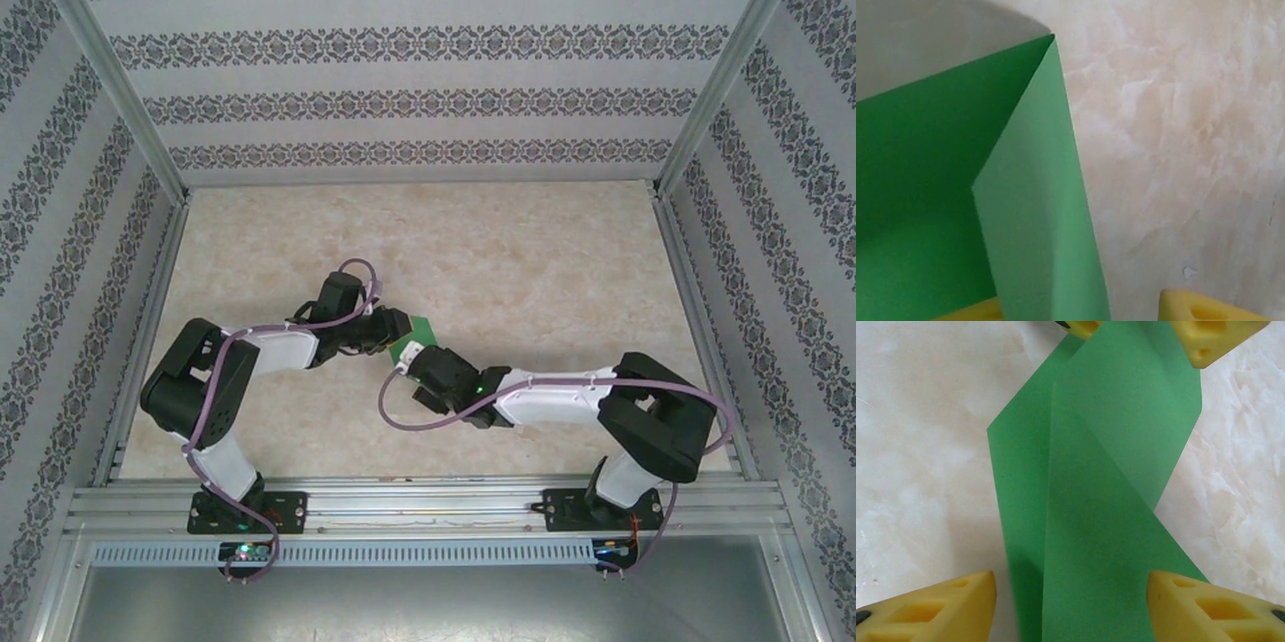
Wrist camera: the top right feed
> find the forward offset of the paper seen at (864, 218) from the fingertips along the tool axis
2 centimetres.
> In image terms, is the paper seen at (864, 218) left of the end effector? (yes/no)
Yes.
